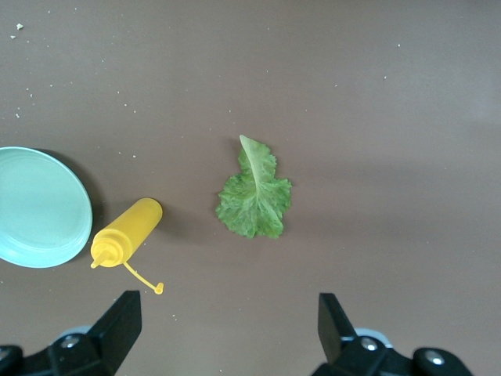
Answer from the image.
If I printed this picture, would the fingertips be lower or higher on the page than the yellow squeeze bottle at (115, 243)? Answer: lower
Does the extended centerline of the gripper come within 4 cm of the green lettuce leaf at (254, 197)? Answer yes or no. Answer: yes
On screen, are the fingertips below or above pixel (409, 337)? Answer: above
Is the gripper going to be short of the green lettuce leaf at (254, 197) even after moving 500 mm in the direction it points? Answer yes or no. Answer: no
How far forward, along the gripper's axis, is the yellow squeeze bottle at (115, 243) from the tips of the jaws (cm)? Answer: approximately 18.4 cm
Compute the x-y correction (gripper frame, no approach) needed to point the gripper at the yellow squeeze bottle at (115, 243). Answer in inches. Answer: left by 5.7 in; down by 0.9 in
